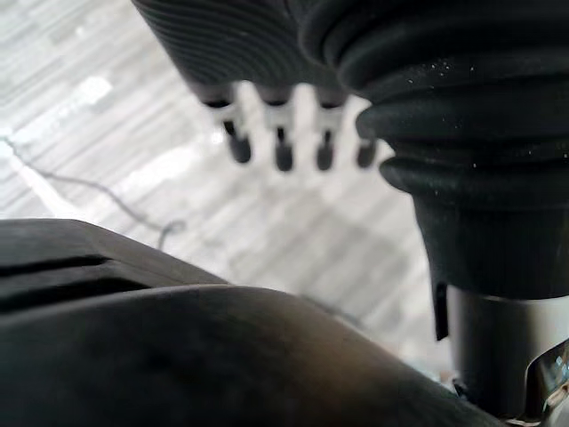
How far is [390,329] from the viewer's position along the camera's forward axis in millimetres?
572

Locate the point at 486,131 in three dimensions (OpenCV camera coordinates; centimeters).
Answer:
(3.4, -1.6, 4.8)

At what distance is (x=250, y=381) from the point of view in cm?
5.7

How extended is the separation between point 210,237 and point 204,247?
26 mm

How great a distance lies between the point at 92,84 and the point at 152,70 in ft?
0.487

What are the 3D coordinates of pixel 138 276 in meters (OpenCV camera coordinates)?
(-0.053, 0.019, 0.093)

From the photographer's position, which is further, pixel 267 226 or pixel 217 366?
pixel 267 226

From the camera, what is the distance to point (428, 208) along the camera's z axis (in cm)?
6.6

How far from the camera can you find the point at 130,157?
0.629m

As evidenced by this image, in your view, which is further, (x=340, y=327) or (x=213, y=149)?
(x=213, y=149)

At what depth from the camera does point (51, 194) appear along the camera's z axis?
60.8 cm

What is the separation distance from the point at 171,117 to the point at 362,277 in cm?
58.0

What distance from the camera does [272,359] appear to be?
6.4 centimetres

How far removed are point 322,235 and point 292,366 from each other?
543mm

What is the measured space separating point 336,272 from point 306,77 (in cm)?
52.6

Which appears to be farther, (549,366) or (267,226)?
(267,226)

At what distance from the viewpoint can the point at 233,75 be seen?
101 mm

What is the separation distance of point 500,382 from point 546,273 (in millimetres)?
41

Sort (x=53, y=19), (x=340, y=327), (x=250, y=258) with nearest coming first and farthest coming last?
(x=340, y=327), (x=250, y=258), (x=53, y=19)

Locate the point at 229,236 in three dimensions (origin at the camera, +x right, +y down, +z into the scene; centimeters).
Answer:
(-13.7, 3.2, 59.8)

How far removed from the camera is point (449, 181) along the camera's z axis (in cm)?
5.8

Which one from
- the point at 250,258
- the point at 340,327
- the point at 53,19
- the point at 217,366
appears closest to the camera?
the point at 217,366

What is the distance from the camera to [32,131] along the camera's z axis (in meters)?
0.636
